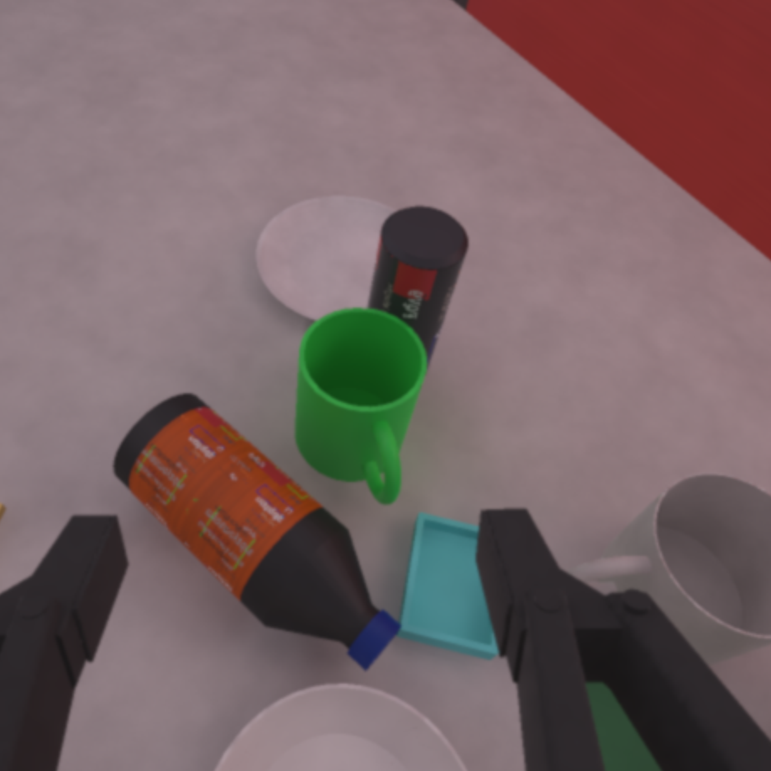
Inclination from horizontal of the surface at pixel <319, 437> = 90°
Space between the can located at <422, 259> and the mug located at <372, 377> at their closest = 0.2 inches
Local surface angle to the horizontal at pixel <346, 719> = 48°
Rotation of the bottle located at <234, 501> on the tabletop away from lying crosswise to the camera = 39°
